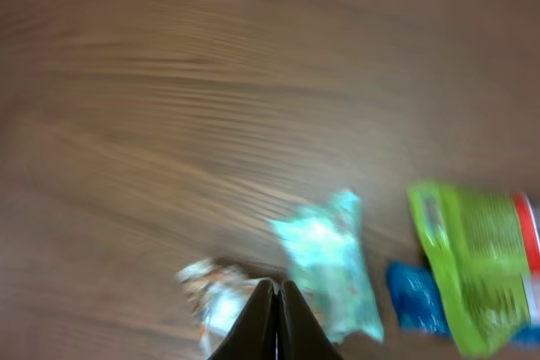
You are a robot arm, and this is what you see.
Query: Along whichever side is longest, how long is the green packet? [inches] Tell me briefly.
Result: About 4.8 in.
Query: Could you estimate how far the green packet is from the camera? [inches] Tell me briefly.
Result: Looks like 10.7 in.
